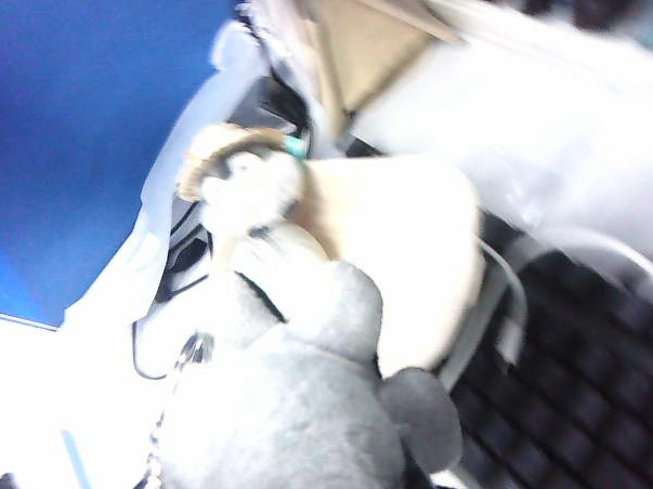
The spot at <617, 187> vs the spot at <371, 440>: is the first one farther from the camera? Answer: yes
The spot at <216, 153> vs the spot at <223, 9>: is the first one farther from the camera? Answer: no
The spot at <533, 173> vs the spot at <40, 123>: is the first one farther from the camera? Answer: no
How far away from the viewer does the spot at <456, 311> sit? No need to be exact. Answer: 221 mm
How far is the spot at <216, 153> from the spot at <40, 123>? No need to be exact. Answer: 254 mm
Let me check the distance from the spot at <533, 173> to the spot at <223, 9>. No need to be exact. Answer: 345 mm
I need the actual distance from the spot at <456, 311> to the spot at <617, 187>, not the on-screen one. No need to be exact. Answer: 148 mm
